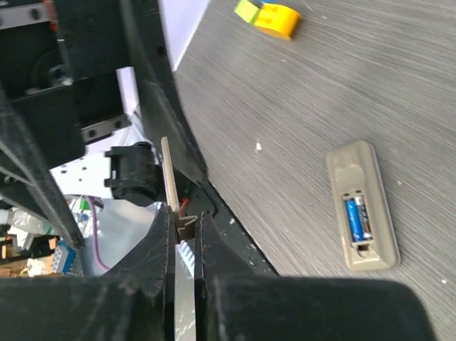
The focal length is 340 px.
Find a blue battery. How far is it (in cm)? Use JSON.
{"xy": [351, 206], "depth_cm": 34.1}
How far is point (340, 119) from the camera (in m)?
0.389
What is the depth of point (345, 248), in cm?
33.8
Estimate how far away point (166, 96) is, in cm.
19.1
